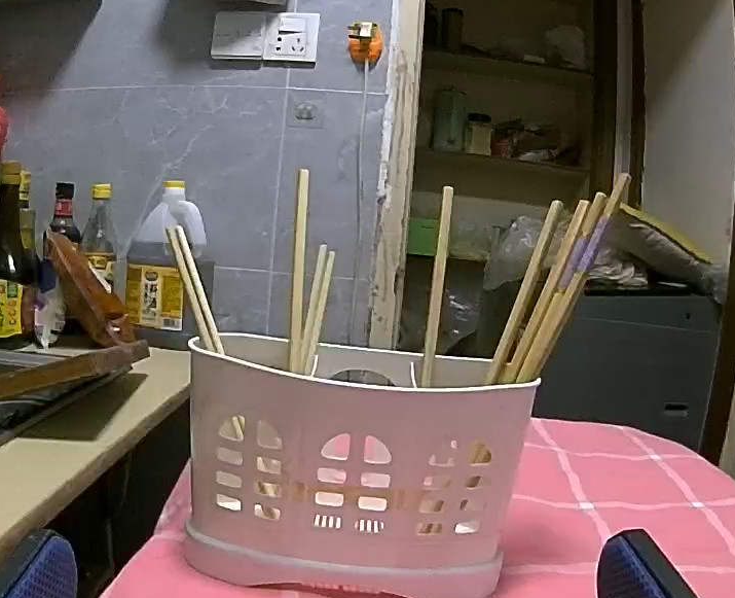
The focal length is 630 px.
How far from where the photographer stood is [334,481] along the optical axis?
12.19 inches

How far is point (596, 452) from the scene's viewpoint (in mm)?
575

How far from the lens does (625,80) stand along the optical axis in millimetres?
2114

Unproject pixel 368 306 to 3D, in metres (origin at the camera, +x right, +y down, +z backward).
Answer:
(0.002, 0.011, -1.013)

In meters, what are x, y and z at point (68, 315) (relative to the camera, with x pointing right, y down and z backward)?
(-0.446, 0.018, -0.871)

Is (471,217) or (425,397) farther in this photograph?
(471,217)

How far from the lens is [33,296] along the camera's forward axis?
83.6cm

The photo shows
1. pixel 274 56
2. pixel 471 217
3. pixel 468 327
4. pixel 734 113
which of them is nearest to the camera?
pixel 274 56

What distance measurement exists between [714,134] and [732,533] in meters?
1.42

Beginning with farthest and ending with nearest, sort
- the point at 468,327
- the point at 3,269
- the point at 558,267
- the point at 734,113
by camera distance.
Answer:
1. the point at 468,327
2. the point at 734,113
3. the point at 3,269
4. the point at 558,267

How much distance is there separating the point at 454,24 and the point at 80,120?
1664 millimetres

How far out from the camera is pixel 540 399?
138.5 cm

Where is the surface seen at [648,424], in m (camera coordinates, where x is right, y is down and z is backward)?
(0.685, 0.290, -1.406)

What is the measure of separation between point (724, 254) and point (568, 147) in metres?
0.98

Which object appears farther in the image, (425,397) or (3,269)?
(3,269)

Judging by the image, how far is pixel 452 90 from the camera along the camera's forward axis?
2261 millimetres

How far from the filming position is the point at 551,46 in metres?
2.22

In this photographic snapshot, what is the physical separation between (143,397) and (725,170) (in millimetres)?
1490

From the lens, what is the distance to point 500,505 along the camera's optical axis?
1.083 feet

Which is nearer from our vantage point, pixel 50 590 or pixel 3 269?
pixel 50 590

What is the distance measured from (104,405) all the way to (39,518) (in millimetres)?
246

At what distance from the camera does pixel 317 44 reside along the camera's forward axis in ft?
3.17

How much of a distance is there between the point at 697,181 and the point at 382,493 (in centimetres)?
165.6
